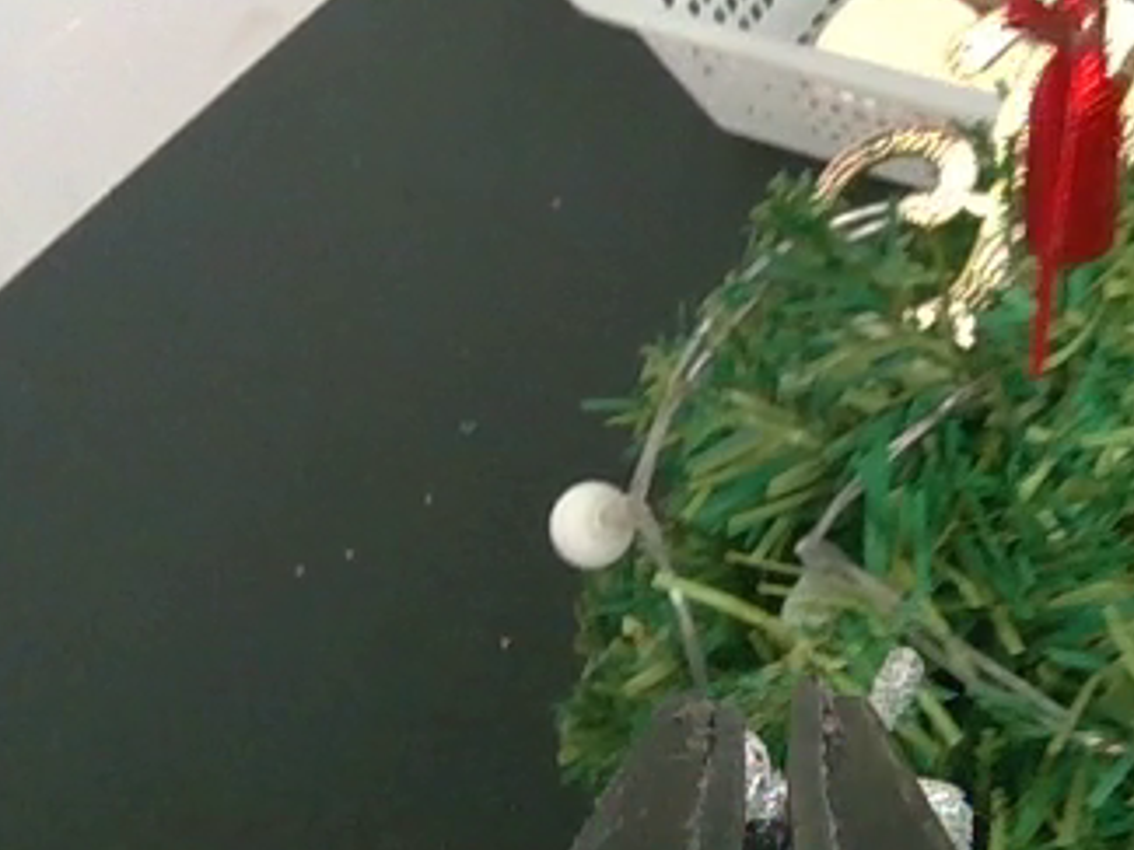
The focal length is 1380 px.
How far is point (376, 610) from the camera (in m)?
0.513
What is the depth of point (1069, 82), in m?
0.140
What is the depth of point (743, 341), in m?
0.232
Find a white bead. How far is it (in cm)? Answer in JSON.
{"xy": [596, 529], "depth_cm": 24.7}
